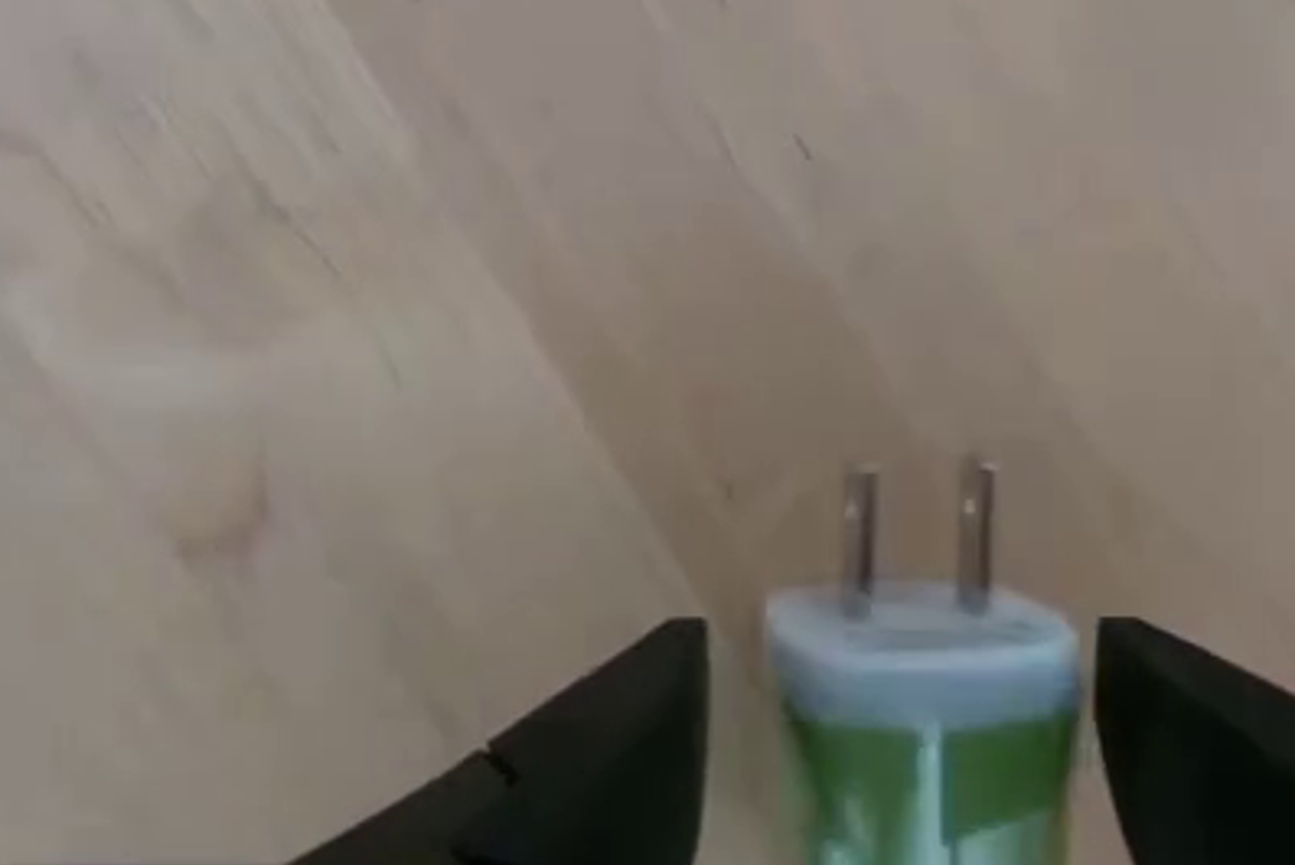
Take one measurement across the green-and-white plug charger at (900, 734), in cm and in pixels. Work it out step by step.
Physical size ≈ 2.8 cm
Opposite edges: (796, 748), (1077, 713)
Size in the image = √((1077 - 796)² + (748 - 713)²) = 283 px
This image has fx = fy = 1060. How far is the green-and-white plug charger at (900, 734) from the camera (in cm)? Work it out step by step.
Distance from the camera = focal length × physical size / size in the image = 1060 × 2.8 / 283 = 10.5 cm
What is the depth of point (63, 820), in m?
0.121
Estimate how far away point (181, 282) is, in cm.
11.6
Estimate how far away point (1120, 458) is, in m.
0.130
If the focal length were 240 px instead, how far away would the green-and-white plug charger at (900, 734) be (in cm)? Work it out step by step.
Distance from the camera = focal length × physical size / size in the image = 240 × 2.8 / 283 = 2.4 cm
